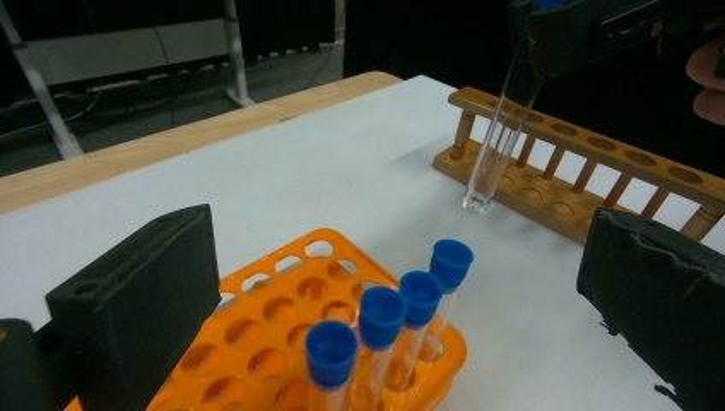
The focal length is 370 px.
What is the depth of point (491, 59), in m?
1.027
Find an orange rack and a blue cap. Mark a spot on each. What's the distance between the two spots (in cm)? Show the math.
Orange rack: at (240, 372), depth: about 17.5 cm
Blue cap: at (383, 309), depth: about 12.5 cm
Offset in the image plane: about 7.8 cm
Depth offset = 17.5 - 12.5 = 5.0 cm
Distance = sqrt(offset in the image plane^2 + depth offset^2) = sqrt(7.8^2 + 5.0^2) = 9.3 cm
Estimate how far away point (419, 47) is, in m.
1.222
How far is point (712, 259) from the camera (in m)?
0.062
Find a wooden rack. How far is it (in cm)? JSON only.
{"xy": [554, 201], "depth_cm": 35.6}
